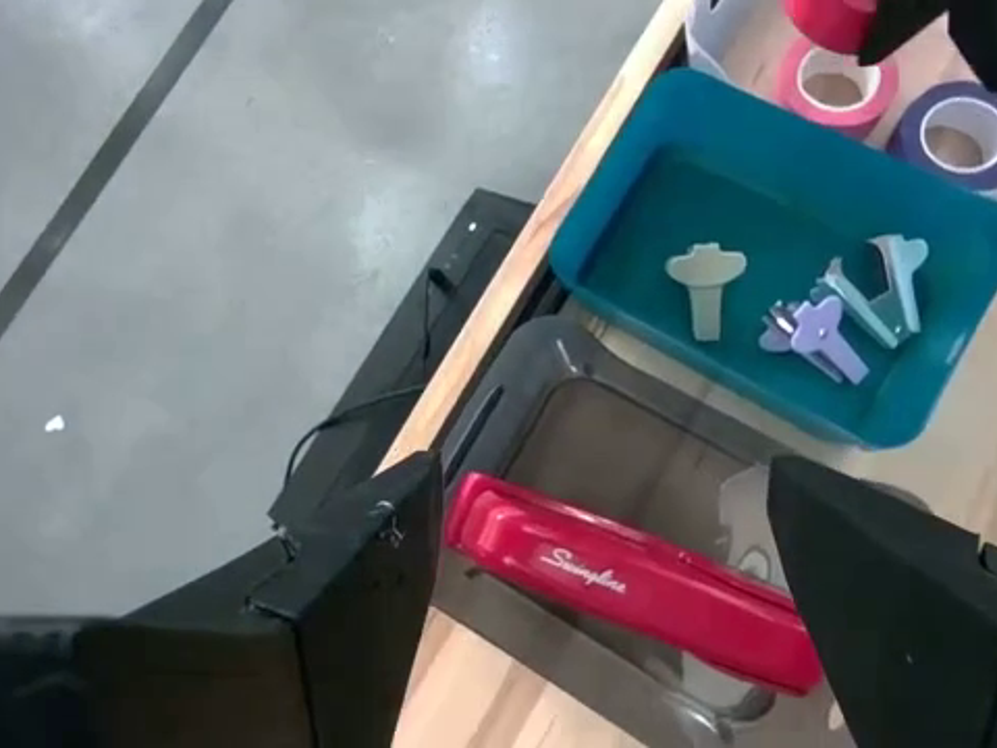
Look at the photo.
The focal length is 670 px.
[INFO] lateral correction for the stapler at (628,609): Right
[INFO] the stapler at (628,609) depth value: 270 millimetres
[INFO] Wrist camera up/down from the gripper's centerline toward the stapler at (628,609): Down
